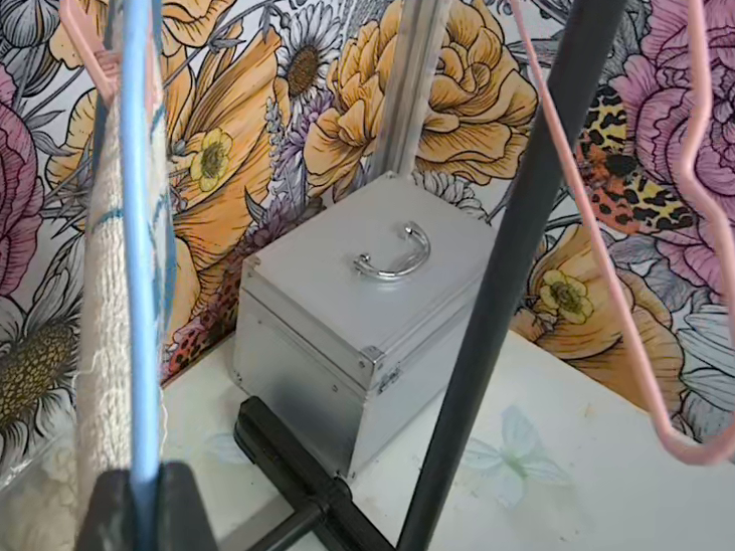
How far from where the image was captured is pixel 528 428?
842mm

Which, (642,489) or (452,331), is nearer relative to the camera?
(452,331)

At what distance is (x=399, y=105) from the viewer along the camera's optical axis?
3.018ft

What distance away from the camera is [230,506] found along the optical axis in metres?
0.683

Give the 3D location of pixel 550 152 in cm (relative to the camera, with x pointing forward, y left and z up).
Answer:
(40.0, -9.2, 6.5)

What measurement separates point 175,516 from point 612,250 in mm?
854

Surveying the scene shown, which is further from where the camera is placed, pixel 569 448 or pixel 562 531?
pixel 569 448

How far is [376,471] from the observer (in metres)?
0.751

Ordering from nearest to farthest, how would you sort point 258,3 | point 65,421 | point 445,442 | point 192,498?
point 192,498, point 445,442, point 258,3, point 65,421

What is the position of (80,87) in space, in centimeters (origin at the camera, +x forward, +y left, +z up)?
(46.9, 21.2, 13.0)

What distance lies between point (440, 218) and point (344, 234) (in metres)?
0.118

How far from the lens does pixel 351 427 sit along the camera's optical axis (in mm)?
684

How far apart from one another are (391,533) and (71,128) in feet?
1.490

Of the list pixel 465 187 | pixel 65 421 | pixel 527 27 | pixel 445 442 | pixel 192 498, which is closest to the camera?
pixel 192 498

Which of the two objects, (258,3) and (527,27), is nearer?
(258,3)

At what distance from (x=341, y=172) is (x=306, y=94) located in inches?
6.95

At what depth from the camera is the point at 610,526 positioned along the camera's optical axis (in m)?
0.779

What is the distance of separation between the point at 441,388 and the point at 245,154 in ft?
1.052

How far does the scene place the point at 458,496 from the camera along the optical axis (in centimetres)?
75.8

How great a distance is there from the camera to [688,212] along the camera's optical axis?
2.712 ft

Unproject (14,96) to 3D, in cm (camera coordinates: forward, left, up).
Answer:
(42.0, 24.2, 11.3)

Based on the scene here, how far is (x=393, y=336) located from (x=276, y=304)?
0.368 ft

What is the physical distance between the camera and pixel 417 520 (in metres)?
0.592
